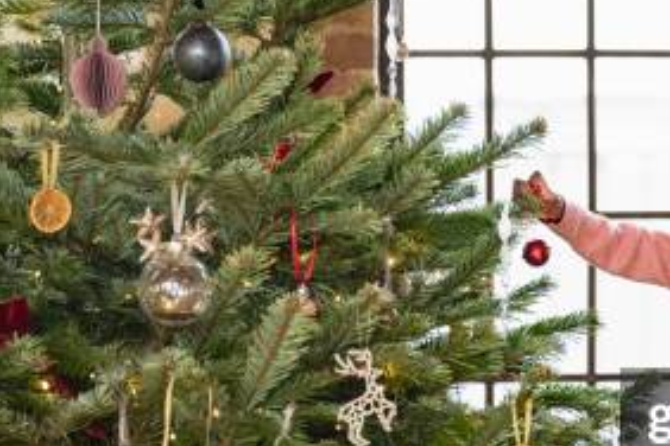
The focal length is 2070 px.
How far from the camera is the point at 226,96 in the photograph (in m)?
1.86

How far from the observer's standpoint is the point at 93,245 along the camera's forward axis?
193cm

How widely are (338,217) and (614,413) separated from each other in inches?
23.2

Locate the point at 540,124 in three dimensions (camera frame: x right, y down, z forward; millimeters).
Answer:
(216, -104, 2173)

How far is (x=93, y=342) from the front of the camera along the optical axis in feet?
6.28

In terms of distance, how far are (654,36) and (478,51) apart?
0.43m

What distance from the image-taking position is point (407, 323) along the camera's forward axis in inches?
77.7

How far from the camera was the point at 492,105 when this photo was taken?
4.94 m

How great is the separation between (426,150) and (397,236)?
3.6 inches

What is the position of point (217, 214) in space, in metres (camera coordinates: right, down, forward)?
(-0.11, -0.01, 1.92)

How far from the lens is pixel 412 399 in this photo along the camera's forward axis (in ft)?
6.70

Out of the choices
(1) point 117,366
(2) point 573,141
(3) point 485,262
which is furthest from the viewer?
(2) point 573,141

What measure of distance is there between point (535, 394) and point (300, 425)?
0.33m

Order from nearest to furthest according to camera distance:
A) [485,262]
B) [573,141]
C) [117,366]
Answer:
[117,366], [485,262], [573,141]

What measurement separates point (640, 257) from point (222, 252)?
3.05 feet

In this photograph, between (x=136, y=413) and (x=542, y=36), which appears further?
(x=542, y=36)

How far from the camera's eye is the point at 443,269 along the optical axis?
215 centimetres

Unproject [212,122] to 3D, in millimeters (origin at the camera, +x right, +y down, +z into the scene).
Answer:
(-110, -91, 1877)

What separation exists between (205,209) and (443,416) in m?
0.32

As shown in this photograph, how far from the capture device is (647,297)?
16.2 ft

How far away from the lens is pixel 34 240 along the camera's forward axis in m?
1.90

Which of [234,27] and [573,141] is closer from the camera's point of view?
[234,27]
